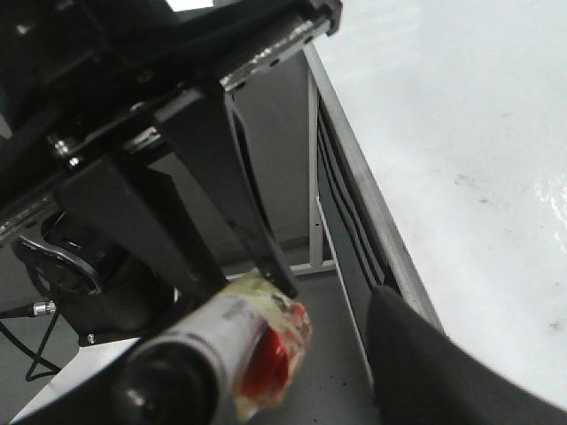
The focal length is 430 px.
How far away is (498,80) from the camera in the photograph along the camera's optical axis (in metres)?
0.351

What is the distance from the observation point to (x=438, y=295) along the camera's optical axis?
32.3cm

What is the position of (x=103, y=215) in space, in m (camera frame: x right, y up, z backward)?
(-0.054, -0.004, -0.129)

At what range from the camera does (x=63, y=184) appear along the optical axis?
0.131m

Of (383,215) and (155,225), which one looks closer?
(155,225)

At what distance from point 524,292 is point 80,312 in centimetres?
35.8

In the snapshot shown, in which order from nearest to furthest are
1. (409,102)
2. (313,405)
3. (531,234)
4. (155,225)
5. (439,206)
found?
(155,225) → (531,234) → (439,206) → (409,102) → (313,405)

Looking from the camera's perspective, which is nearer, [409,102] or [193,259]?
[193,259]

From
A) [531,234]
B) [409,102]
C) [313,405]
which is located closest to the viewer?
[531,234]

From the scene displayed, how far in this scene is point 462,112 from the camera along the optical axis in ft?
1.212

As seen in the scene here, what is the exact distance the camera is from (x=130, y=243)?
0.130 metres

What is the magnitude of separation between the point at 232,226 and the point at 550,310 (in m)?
0.233

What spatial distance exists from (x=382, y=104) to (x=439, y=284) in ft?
0.678

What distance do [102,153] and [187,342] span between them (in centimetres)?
8.1

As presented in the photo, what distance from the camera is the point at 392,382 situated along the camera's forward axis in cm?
9.4

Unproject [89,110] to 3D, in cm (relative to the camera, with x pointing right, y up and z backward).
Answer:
(-5.8, 2.7, -12.8)

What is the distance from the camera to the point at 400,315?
0.310 feet

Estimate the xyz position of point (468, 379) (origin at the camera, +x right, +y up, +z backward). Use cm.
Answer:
(3.0, -2.9, -7.1)

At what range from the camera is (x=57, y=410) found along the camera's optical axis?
65 millimetres

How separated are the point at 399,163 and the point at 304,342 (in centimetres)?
31.3

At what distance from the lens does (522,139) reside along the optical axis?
0.320 metres

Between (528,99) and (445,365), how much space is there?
0.310m

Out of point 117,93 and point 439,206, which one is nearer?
point 117,93
